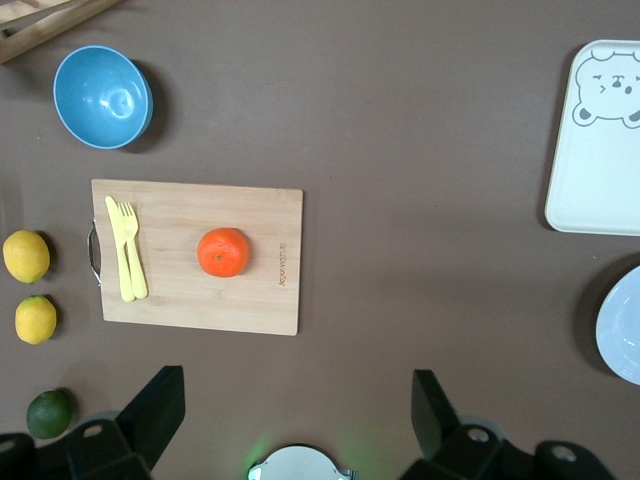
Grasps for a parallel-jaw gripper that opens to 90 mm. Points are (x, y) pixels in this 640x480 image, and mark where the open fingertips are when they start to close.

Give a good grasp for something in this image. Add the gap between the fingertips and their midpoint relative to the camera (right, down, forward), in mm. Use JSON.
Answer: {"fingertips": [[205, 228], [244, 274]], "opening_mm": 90, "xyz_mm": [-147, 11, 584]}

